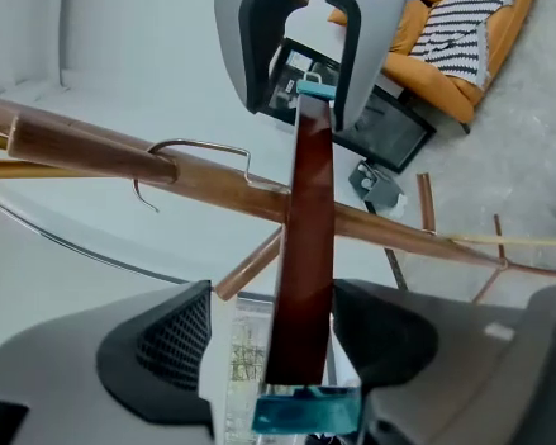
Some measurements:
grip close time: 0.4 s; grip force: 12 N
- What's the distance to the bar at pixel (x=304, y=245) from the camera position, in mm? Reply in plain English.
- The distance from the camera to the bar at pixel (x=304, y=245) is 109 millimeters.
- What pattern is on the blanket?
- Black and white stripes
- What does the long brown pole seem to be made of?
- The long brown pole seems to be made of wood.
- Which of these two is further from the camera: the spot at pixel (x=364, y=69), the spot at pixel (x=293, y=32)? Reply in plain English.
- When the spot at pixel (x=364, y=69) and the spot at pixel (x=293, y=32) are compared by camera distance, the farther is the spot at pixel (x=293, y=32).
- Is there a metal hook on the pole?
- Yes, a bent metal hook hangs on the pole.
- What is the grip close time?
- The grip close time is 0.4 s.
